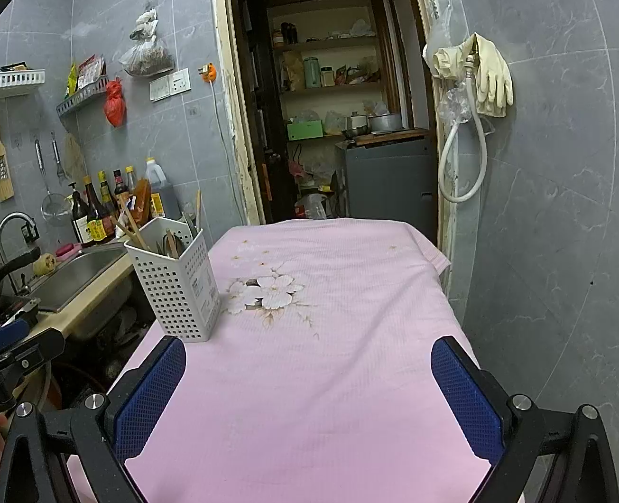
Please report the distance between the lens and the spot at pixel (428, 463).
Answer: 19.3 cm
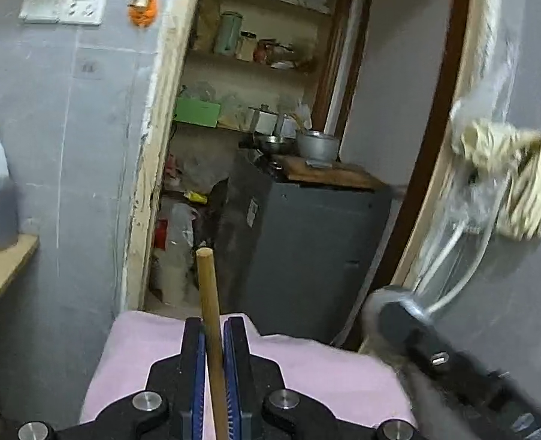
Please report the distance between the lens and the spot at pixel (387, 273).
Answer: 103.2 cm
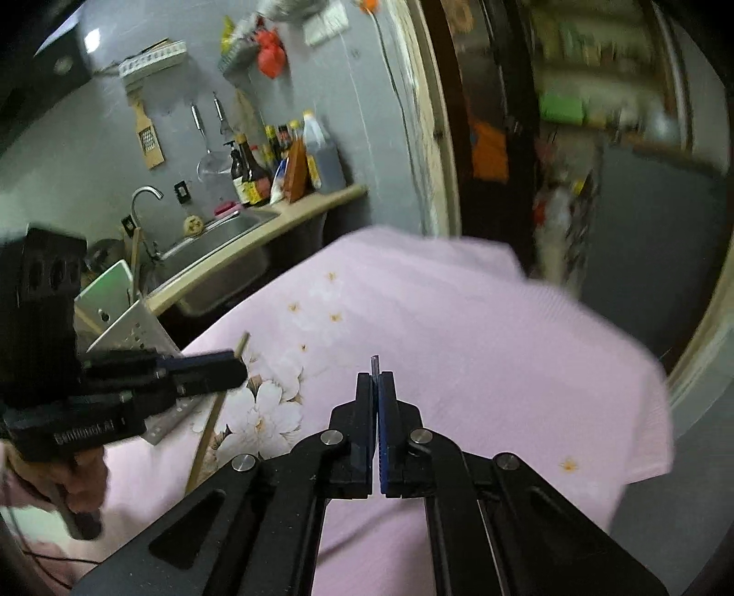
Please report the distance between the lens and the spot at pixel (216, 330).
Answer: 35.0 cm
